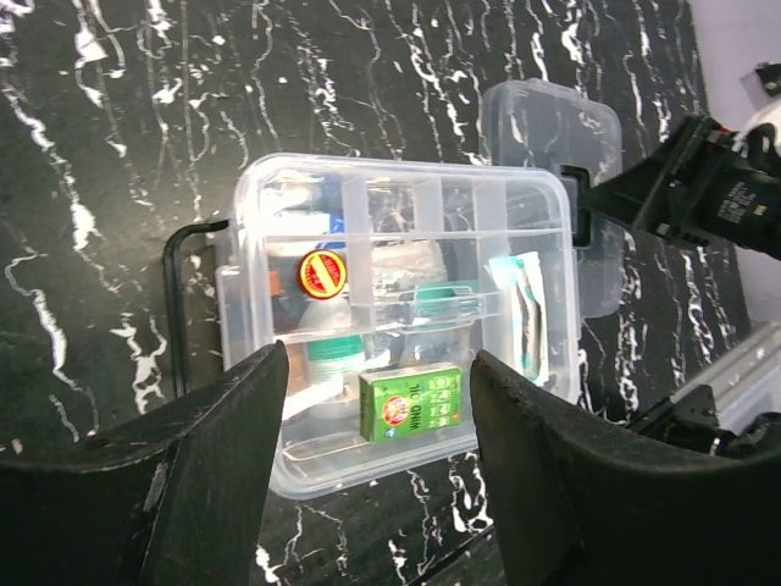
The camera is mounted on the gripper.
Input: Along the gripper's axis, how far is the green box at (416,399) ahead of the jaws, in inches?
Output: 1.6 inches.
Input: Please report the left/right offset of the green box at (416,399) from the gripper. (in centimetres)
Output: Right 2.0 centimetres.
